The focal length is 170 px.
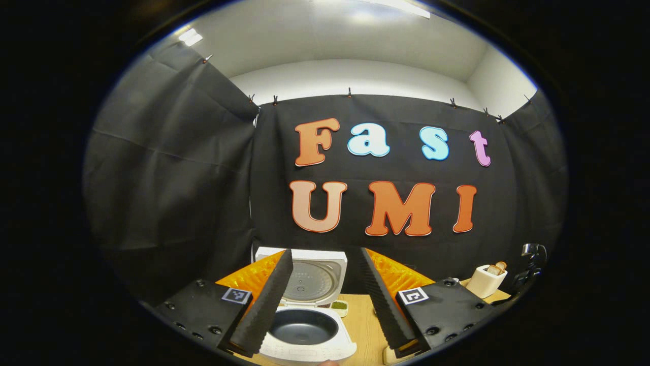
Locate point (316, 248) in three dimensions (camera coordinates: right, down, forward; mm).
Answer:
(-46, 436, 915)

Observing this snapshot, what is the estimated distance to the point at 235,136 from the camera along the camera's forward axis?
893mm

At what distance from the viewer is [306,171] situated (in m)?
1.00

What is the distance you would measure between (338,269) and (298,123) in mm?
1019

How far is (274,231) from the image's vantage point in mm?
1019

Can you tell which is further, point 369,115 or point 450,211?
point 369,115

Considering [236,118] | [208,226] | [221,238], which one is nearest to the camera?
[208,226]

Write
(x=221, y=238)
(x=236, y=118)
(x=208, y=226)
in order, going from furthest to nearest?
(x=236, y=118), (x=221, y=238), (x=208, y=226)

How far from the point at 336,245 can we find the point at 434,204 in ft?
2.04

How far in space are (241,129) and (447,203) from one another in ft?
4.56

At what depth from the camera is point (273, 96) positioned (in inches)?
46.14

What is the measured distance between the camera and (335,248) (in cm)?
87.8

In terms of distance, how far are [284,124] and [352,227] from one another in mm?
905

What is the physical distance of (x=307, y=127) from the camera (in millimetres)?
1028

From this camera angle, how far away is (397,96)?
2.951 feet

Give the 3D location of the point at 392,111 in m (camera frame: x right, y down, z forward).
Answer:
(0.445, -0.539, 0.890)

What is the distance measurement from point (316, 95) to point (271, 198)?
3.086ft

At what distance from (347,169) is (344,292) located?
86.0cm

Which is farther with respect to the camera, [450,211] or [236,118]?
[236,118]

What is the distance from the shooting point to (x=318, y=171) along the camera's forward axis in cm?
97.8

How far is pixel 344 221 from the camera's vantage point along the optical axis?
0.89 m

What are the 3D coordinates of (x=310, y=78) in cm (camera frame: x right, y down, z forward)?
(-13.6, -114.5, 123.3)

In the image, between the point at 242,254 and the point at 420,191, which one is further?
the point at 242,254
